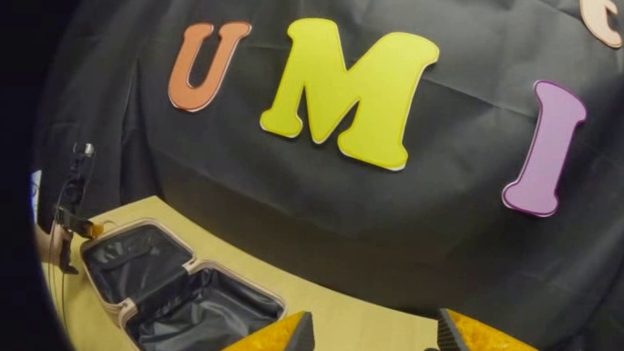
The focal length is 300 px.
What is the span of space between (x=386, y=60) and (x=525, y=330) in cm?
87.5

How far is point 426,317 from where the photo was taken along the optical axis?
2.163 ft

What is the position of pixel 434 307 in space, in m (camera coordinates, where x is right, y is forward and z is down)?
(0.305, 0.655, 0.384)

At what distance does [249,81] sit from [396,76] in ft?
1.22

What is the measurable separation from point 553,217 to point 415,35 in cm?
56.5

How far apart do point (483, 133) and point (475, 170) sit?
90 mm

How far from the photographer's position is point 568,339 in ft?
1.66

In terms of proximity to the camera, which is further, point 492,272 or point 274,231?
point 274,231

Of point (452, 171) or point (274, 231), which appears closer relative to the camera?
point (452, 171)

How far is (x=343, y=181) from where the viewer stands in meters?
0.68

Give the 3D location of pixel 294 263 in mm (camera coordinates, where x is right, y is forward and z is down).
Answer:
(-52, 783, 264)

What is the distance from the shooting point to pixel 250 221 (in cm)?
80.6

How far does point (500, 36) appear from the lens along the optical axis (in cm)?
50.7

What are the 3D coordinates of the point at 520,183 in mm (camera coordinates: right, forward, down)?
(437, 525, 8)

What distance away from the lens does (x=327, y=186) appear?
697mm

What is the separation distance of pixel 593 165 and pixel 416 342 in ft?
2.06

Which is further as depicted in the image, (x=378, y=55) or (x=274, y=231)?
(x=274, y=231)

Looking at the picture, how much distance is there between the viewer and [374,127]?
25.14 inches

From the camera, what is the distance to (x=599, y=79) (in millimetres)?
415

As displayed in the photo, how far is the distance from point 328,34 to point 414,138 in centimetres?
34.1

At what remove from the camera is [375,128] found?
0.64 m
